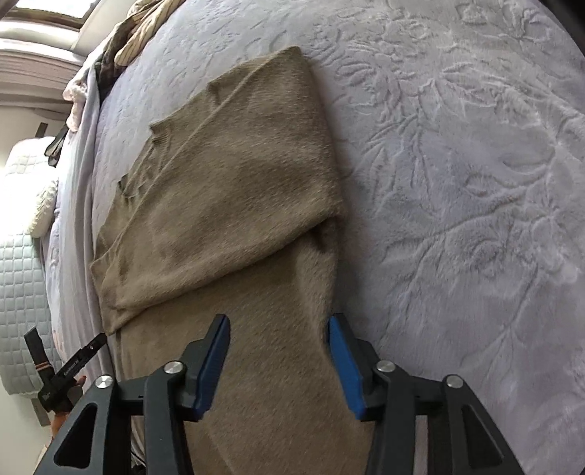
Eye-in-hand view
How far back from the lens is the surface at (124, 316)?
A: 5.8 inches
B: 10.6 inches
B
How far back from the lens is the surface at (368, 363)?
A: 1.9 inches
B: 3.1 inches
B
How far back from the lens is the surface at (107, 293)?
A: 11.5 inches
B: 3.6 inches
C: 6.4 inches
A
